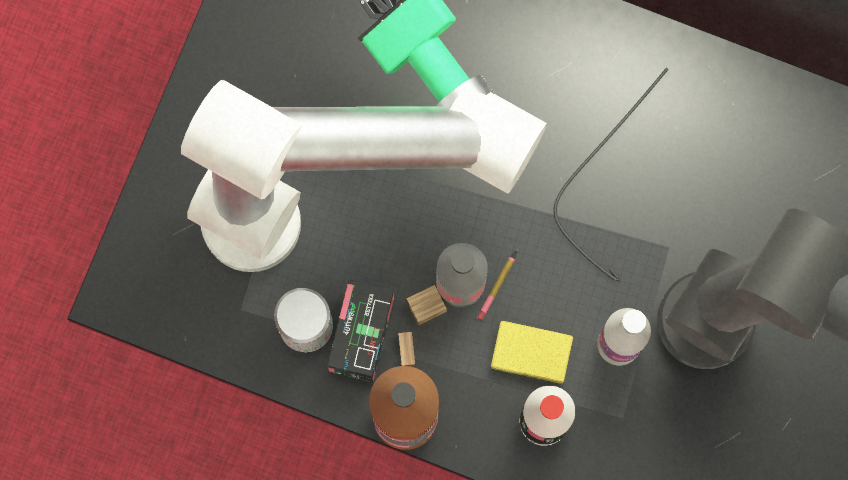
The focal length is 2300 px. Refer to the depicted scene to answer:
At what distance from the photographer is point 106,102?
4053 mm

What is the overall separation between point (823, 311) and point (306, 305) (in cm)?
78.0

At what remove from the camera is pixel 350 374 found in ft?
10.201

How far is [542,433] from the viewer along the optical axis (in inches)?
117.38

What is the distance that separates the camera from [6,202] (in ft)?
13.198

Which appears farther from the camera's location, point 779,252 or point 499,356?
point 499,356

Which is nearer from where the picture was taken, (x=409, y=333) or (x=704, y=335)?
(x=704, y=335)

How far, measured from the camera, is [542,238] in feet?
10.411

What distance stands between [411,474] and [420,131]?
1.217m

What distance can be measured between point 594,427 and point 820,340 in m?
0.333

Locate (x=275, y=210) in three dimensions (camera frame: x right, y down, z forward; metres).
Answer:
(-0.193, -0.038, 2.987)

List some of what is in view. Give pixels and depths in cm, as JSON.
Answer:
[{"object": "sponge", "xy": [531, 352], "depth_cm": 312.1}, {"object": "box", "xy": [361, 330], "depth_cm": 307.6}]

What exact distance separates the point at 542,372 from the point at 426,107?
0.446 meters

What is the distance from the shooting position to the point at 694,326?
294.3 centimetres

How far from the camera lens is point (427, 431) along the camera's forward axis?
2.974 meters

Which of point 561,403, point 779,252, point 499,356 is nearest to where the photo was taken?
point 779,252

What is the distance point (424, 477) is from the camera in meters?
3.942

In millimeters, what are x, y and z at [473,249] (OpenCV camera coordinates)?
(65, 12, 3024)
